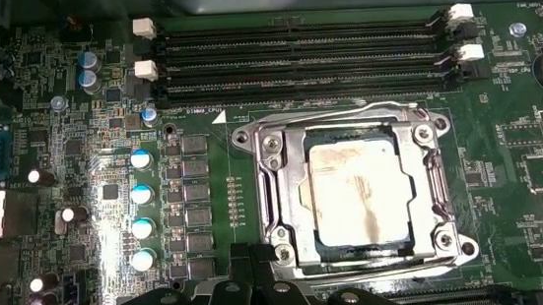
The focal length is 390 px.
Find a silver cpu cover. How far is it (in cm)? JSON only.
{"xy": [356, 206], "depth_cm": 16.4}
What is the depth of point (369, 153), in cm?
17.0
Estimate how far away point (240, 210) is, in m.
0.169
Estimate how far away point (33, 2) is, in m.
0.167
